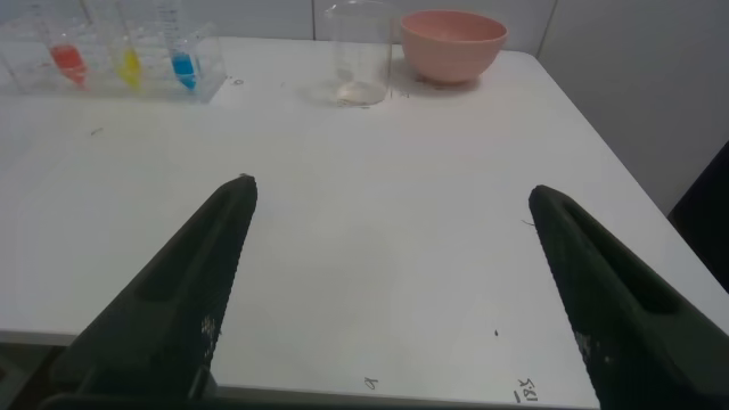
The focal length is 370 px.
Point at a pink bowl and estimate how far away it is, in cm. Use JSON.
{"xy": [467, 30], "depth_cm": 56.1}
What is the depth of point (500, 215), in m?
0.328
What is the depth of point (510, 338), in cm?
23.9
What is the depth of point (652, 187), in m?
0.831
